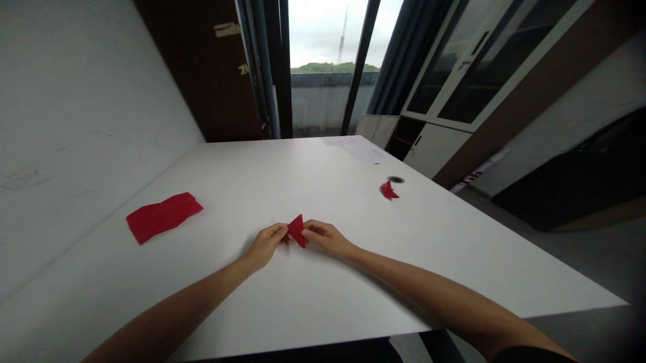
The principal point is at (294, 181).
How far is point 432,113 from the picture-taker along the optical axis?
1.396 metres

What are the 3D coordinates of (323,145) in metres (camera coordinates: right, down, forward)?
(0.185, -0.306, 1.021)

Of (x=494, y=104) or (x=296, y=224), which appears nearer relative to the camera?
(x=296, y=224)

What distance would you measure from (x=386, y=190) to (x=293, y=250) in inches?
16.90

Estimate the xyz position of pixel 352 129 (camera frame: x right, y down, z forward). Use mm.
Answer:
(804, -952, 2194)

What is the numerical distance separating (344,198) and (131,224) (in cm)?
71.2

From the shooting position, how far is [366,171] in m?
0.725

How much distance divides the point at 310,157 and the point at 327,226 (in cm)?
62.8

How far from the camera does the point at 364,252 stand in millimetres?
330

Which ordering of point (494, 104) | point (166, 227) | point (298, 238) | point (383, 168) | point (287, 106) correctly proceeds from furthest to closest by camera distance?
point (287, 106)
point (494, 104)
point (383, 168)
point (166, 227)
point (298, 238)

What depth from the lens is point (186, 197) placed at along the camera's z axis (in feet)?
1.896

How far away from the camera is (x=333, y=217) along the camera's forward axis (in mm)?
553

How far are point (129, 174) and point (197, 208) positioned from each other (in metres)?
0.397

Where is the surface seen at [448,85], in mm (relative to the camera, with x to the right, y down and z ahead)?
(1208, -999, 1239)

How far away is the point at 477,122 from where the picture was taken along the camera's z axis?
1.117 meters

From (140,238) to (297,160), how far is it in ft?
2.400

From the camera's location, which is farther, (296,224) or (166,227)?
(166,227)

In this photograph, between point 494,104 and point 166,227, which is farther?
point 494,104

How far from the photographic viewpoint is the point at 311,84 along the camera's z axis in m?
1.884

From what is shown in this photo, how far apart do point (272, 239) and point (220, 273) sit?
12.2 centimetres

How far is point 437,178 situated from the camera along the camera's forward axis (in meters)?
1.448

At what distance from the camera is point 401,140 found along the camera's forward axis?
5.863ft

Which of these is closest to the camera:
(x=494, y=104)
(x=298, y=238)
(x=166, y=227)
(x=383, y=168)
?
(x=298, y=238)
